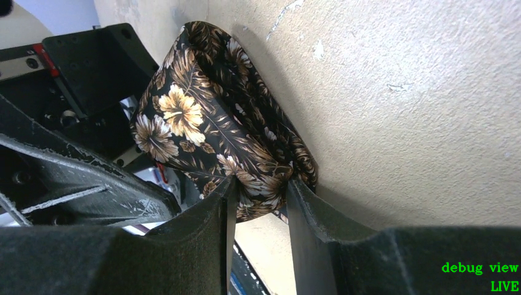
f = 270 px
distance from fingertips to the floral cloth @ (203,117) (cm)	4.8
